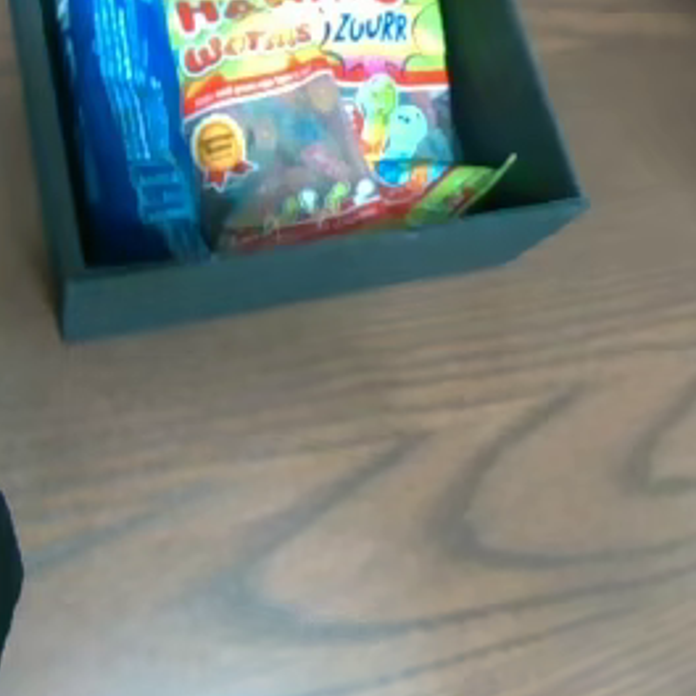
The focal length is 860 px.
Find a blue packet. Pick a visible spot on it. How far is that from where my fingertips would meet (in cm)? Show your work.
Where the fingertips would meet: pixel (376, 538), depth: about 9.5 cm
Blue packet: pixel (125, 85), depth: about 33.3 cm
Forward = object depth - fingertip depth = 33.3 - 9.5 = 23.8 cm
Right of the fingertips: about -10.0 cm
Down from the fingertips: about -9.2 cm
Straight-line distance = sqrt(forward^2 + right^2 + down^2) = sqrt(23.8^2 + (-10.0)^2 + (-9.2)^2) = 27.4 cm
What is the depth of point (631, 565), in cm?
38.2
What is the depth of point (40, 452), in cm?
31.8
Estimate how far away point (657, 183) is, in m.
0.467
